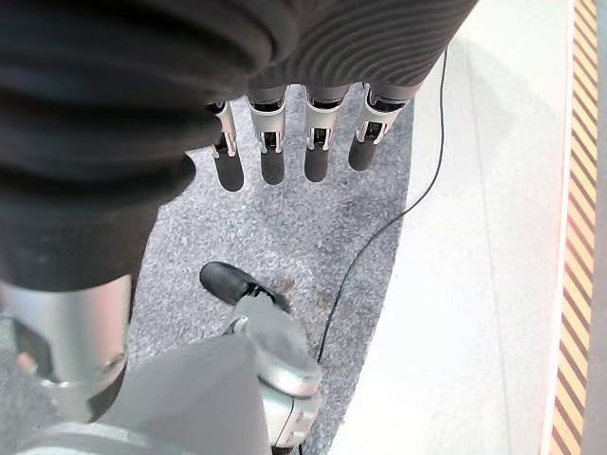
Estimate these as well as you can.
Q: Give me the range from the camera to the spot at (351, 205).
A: I'd estimate 70.1 centimetres.
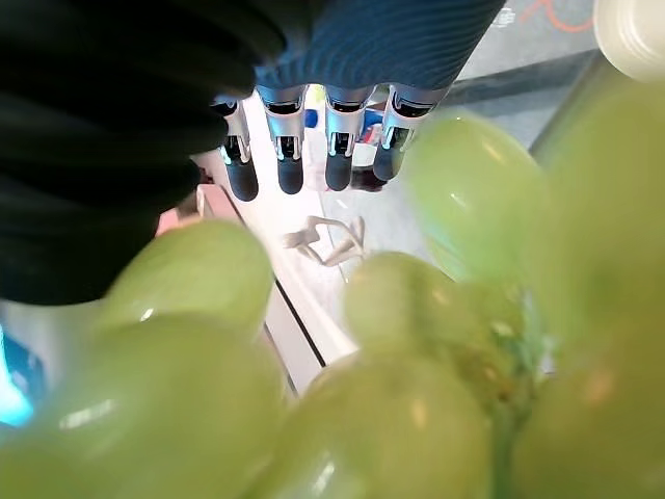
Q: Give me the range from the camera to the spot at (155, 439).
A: I'd estimate 7.6 centimetres.
